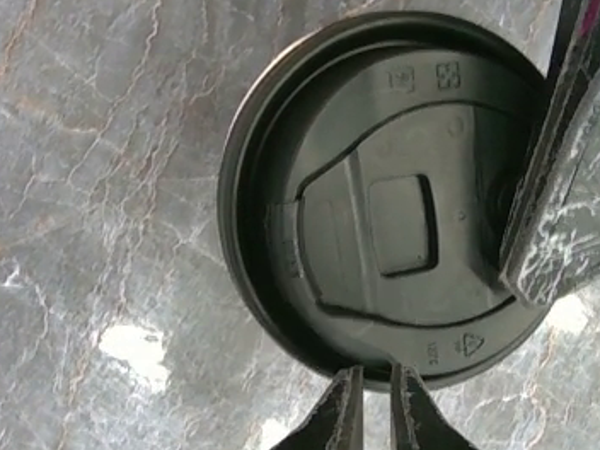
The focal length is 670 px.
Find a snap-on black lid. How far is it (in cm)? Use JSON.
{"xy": [379, 144], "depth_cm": 13.7}
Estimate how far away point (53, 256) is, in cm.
22.8
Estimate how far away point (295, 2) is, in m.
0.231
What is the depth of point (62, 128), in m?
0.221
